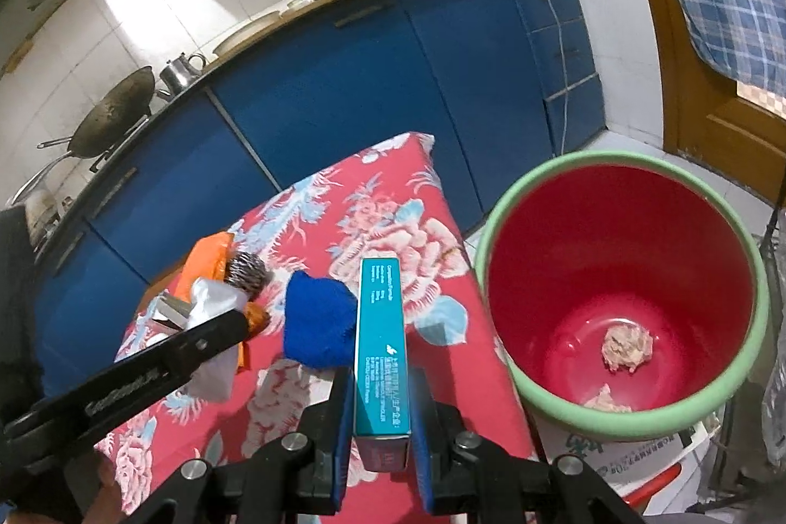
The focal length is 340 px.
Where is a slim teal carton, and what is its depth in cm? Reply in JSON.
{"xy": [381, 431], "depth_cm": 9.8}
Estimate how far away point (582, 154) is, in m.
0.251
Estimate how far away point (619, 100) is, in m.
0.900
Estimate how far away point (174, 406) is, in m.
0.277
